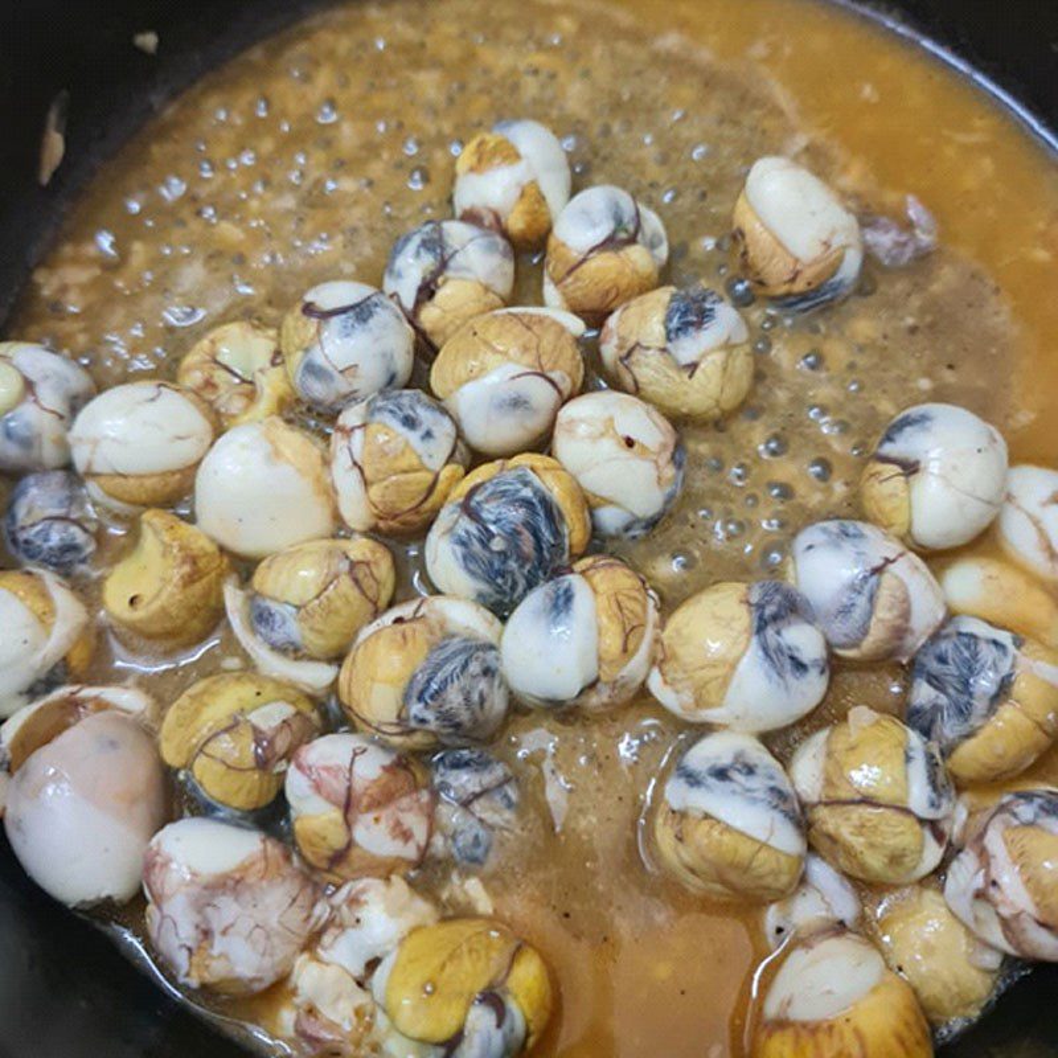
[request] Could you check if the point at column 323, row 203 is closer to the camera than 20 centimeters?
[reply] No.
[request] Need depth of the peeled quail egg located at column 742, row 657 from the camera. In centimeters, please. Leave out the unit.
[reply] 32.5
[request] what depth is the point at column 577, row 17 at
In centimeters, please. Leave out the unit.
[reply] 40.4
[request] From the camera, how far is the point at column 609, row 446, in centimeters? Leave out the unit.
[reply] 33.8
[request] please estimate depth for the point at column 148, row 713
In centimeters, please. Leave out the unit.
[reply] 34.8
